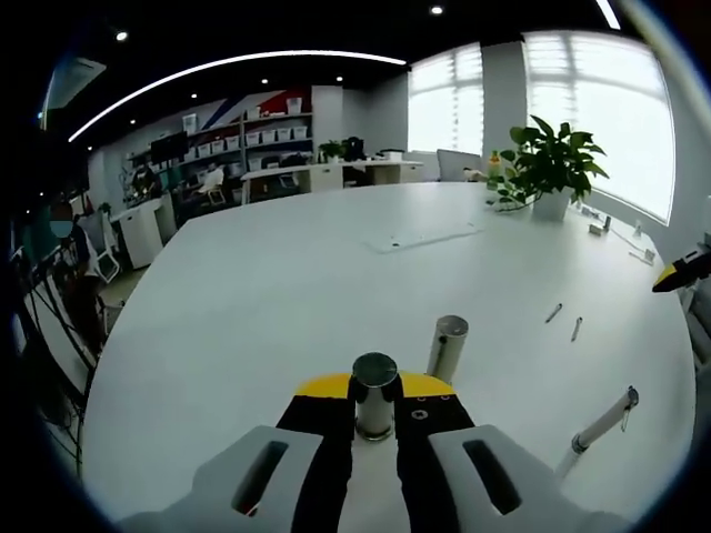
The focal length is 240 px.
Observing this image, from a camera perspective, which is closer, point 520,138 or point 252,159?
point 520,138

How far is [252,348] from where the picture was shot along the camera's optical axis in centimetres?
19.2

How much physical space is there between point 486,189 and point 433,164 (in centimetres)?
276.6

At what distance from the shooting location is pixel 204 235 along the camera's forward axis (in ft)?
1.57

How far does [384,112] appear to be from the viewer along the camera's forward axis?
4.16 meters

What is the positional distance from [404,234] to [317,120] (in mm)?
5227

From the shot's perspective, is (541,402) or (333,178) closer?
(541,402)

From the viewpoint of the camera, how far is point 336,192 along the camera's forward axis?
2.764 feet

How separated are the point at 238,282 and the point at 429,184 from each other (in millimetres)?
991

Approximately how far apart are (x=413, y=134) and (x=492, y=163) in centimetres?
332.9

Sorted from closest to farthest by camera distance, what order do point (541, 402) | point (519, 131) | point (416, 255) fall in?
1. point (541, 402)
2. point (416, 255)
3. point (519, 131)

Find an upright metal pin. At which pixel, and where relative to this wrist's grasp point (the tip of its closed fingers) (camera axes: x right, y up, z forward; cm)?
[374, 410], offset (-0.1, -1.2, -1.1)

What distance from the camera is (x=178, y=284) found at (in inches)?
11.10

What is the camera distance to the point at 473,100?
2337mm

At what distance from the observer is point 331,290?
0.28m

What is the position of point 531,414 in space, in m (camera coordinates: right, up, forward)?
(0.123, -0.110, 0.122)

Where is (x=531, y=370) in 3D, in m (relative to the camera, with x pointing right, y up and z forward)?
(0.144, -0.089, 0.160)

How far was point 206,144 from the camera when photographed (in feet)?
11.46
